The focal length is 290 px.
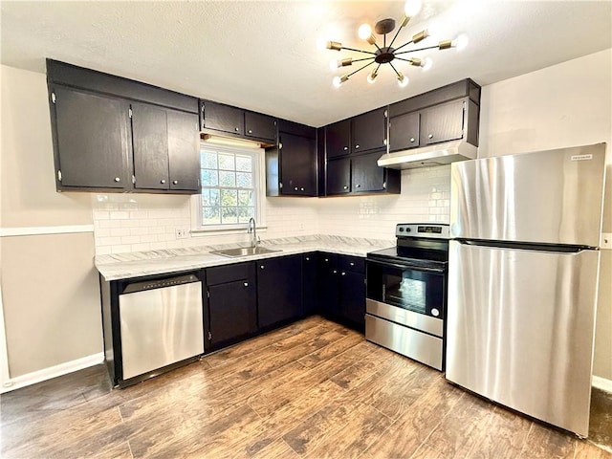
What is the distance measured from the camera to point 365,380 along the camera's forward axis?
2.33 metres

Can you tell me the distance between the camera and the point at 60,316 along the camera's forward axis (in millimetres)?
2461

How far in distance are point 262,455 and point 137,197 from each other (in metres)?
2.43

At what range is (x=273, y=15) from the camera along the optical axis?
1.63 metres

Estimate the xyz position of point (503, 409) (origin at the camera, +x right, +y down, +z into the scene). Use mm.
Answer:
(1381, 1260, 1996)

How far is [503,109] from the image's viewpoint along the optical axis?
2.54 m

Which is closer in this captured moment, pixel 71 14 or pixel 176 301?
pixel 71 14

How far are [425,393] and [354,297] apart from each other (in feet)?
3.91

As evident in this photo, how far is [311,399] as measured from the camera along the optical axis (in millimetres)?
2096

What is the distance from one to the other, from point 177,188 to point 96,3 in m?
1.48

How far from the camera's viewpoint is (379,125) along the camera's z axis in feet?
10.4

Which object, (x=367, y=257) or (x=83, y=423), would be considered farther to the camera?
(x=367, y=257)

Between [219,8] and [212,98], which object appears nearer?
[219,8]

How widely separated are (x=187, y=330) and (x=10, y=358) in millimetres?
1325

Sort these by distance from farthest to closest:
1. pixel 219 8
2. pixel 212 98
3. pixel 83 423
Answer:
pixel 212 98, pixel 83 423, pixel 219 8

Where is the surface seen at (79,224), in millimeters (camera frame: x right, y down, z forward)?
(-1988, -46, 2510)

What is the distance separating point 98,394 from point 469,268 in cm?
293

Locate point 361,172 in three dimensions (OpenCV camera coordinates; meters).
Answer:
(0.66, -0.68, 3.39)

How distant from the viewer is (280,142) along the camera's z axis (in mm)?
3547

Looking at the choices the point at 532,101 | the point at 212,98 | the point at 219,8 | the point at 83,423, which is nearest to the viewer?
the point at 219,8

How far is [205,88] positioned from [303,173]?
158 centimetres

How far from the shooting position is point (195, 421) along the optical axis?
189 centimetres

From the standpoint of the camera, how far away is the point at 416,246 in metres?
3.14
